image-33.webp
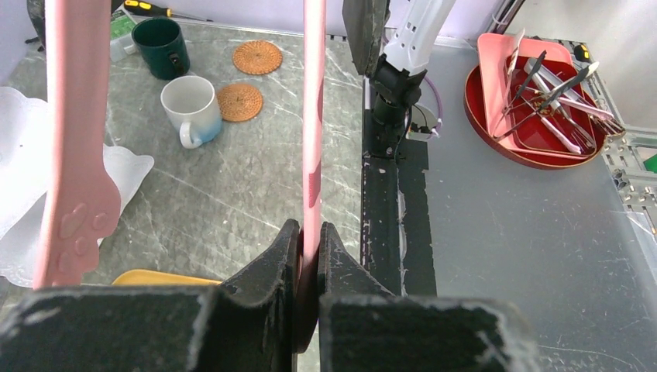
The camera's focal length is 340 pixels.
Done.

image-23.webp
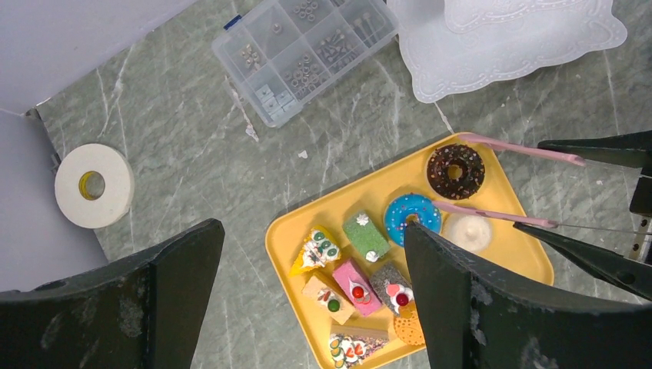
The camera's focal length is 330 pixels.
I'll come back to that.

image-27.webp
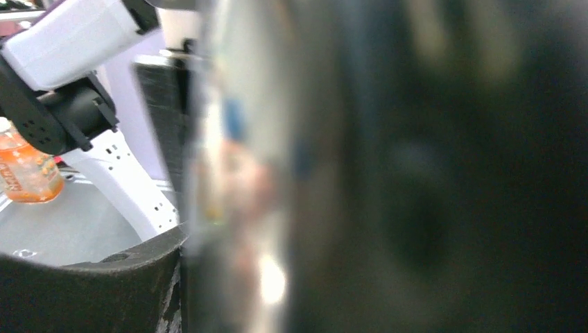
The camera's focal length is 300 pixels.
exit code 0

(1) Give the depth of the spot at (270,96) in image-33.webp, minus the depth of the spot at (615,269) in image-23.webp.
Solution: 47.1 cm
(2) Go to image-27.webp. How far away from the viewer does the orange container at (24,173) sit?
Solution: 63.9 cm
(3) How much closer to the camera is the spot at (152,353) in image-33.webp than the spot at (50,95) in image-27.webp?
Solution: 32.2 cm
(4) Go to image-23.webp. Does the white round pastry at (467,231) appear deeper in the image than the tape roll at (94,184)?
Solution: no
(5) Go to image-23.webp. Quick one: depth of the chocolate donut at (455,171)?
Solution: 39.4 cm
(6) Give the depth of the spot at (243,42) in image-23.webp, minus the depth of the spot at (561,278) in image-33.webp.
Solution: -13.5 cm
